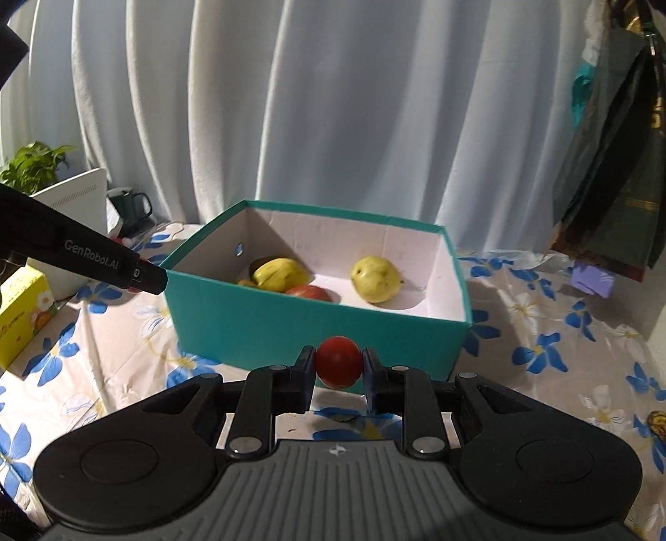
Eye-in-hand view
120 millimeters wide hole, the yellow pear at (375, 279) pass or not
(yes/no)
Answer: Yes.
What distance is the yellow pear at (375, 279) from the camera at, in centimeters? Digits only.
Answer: 39.2
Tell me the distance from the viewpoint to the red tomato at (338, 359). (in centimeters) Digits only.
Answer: 13.0
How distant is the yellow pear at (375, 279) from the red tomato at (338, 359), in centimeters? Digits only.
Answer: 26.8
